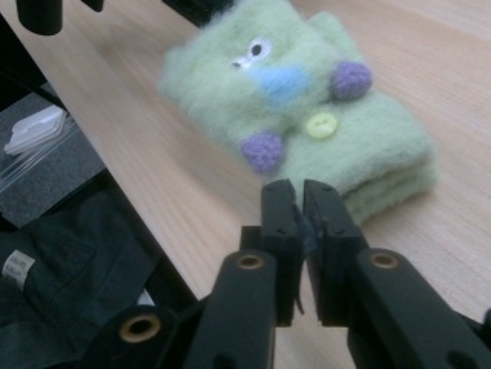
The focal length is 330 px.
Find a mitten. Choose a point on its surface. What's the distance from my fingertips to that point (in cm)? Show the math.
Where the fingertips would meet: at (291, 203), depth ≈ 11.2 cm
Mitten: at (301, 116), depth ≈ 12.8 cm
Forward = object depth - fingertip depth = 12.8 - 11.2 = 1.6 cm
Right of the fingertips ≈ 0.5 cm
Down from the fingertips ≈ -3.3 cm
Total distance = sqrt(forward^2 + right^2 + down^2) = sqrt(1.6^2 + 0.5^2 + (-3.3)^2) = 3.7 cm
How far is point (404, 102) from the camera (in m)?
0.163
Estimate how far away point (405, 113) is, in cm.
12.4
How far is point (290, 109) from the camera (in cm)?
12.7
